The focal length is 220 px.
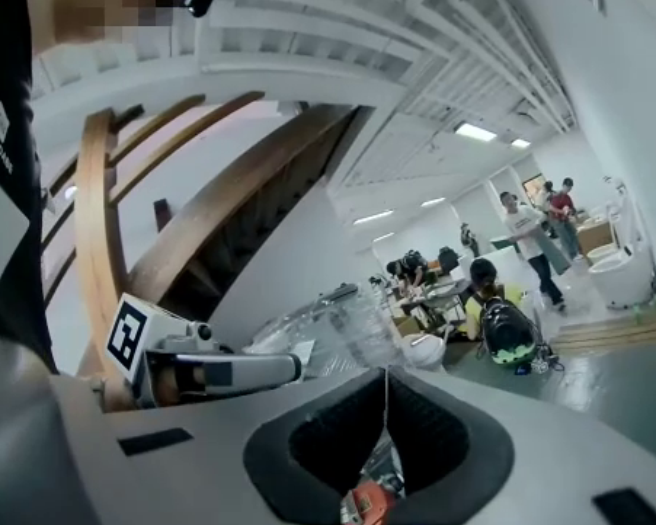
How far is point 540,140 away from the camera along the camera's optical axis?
308.5cm

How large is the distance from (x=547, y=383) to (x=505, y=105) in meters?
3.77

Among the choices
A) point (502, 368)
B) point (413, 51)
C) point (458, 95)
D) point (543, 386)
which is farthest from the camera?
point (458, 95)

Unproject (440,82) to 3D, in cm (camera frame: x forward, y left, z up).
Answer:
(168.5, -106.4, 193.1)

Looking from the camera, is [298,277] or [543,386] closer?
[543,386]

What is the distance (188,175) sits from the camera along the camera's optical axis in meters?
2.28

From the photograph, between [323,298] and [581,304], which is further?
[581,304]

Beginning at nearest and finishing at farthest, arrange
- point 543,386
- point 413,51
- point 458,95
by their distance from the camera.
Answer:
point 543,386 < point 413,51 < point 458,95

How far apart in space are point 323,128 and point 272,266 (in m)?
1.50

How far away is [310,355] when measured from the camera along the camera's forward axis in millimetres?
973

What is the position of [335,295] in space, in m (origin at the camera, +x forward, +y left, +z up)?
(1.162, -0.036, -0.177)

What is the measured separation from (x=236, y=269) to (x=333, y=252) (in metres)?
1.17

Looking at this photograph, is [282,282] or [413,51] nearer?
[413,51]

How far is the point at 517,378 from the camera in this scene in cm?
106.2

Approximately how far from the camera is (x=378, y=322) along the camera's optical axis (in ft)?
3.98

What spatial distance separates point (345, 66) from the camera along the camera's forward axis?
1341 mm

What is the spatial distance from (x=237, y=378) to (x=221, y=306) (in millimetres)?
2202

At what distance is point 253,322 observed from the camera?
7.226 ft

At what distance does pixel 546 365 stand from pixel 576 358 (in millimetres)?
295

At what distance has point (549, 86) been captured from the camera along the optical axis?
141.3cm

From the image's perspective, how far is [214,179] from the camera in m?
1.10

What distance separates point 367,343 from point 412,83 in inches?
83.68

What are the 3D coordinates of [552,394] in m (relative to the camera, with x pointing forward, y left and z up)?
(0.750, -1.264, -0.838)
